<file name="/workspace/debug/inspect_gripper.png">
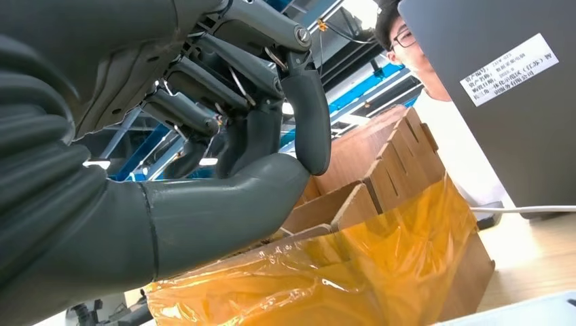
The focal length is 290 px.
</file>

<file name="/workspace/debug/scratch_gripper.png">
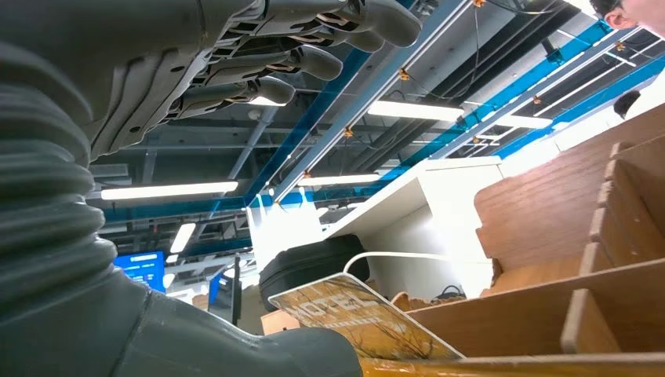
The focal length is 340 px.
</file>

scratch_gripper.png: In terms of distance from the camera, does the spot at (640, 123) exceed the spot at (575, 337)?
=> Yep
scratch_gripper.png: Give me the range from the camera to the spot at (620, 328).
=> 92 millimetres
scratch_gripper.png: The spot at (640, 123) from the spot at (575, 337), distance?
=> 152 millimetres
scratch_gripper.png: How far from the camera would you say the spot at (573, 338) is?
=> 83 millimetres
